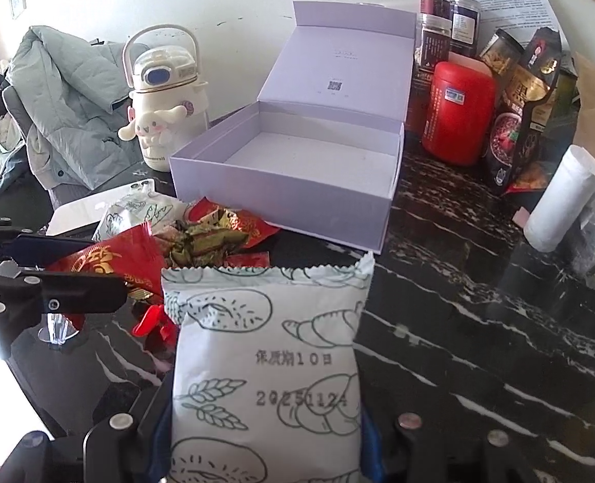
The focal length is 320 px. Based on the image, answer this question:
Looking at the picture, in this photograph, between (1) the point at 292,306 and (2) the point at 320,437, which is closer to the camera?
(2) the point at 320,437

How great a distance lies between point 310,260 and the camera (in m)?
0.275

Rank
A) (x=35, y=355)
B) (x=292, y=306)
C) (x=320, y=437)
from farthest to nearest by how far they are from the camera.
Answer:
(x=35, y=355), (x=292, y=306), (x=320, y=437)

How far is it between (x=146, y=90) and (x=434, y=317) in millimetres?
379

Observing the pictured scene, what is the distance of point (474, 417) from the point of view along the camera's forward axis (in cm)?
16.8

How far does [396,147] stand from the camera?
430mm

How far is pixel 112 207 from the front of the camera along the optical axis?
0.258 meters

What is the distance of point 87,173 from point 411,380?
82.9 centimetres

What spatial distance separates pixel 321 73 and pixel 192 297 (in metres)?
0.462

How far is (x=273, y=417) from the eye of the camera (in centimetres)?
7.1

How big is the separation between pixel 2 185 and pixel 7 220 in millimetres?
921

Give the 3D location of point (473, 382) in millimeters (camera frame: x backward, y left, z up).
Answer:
(-188, -132, -97)

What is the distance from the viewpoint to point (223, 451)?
0.216 ft

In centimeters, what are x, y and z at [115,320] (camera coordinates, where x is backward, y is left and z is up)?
(-21.7, 14.5, -6.1)

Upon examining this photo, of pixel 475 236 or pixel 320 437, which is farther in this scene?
pixel 475 236

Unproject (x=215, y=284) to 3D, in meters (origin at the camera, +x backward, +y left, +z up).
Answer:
(-0.107, 0.029, -0.015)

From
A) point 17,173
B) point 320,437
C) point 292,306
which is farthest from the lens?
point 17,173

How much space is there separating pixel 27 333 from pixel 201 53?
2.893 feet

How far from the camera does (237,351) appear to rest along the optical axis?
81mm

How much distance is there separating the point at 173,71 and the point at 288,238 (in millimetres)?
230

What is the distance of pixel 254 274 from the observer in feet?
0.355

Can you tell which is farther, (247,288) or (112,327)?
(112,327)

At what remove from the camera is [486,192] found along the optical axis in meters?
0.397
